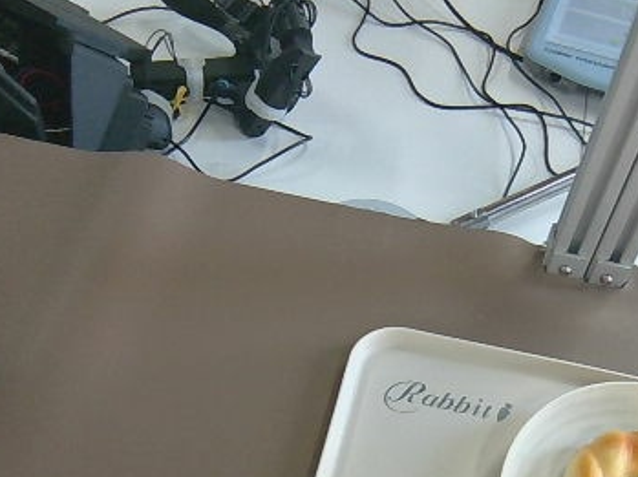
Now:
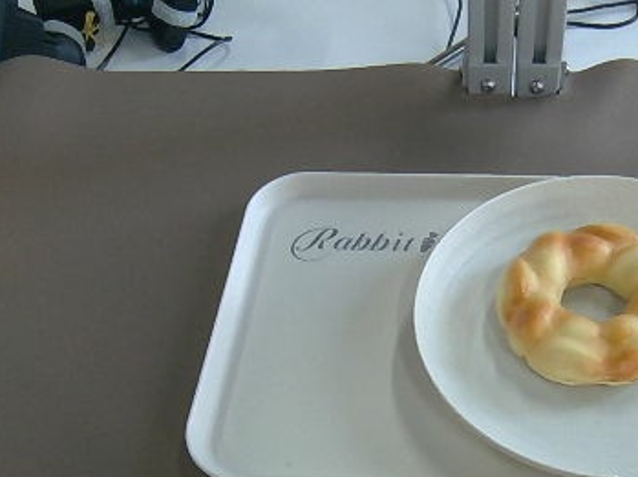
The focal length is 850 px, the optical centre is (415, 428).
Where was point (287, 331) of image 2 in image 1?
out of view
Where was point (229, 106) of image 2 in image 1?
[332, 241]
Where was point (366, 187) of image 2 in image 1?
[453, 349]
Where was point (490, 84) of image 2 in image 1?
[567, 270]
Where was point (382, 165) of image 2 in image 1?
[467, 328]
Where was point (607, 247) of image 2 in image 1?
out of view
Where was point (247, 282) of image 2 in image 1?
[345, 425]
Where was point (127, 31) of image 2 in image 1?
[210, 107]
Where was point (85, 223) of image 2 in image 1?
[197, 338]
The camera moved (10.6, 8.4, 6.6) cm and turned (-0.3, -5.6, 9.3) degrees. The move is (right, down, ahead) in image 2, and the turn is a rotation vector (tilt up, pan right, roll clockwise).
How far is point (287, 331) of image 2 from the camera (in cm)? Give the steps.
Match in image 1: out of view, so can't triangulate
Estimated depth: about 47.8 cm
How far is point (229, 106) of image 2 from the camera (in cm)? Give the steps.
Match in image 1: (332, 241)
Lens distortion: small
Without the rotation = (332, 241) rotated by (0.3, 5.6, -9.3) degrees = (386, 247)
Shift in x = 386 - 229 = 157 px
Pixels from centre = 386 - 415 = -29 px
Depth = (focal length * move right - pixels from centre * move ahead) / shift = (850 * 10.6 - (-29) * 6.6) / 157 = (9010 - (-191.4)) / 157 = 9201.4 / 157 = 58.6 cm
